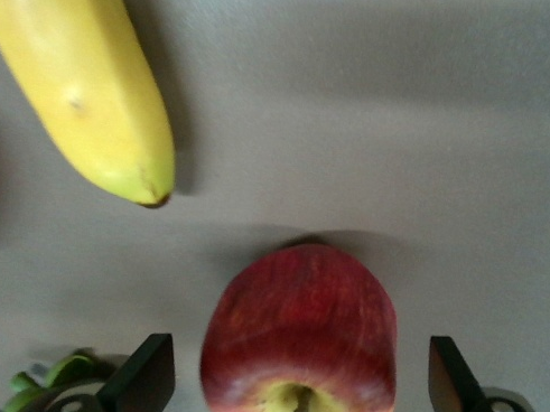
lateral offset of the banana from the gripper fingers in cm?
Left 6.4 cm
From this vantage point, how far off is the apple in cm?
12.6 cm
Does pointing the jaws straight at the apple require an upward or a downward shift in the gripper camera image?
Up
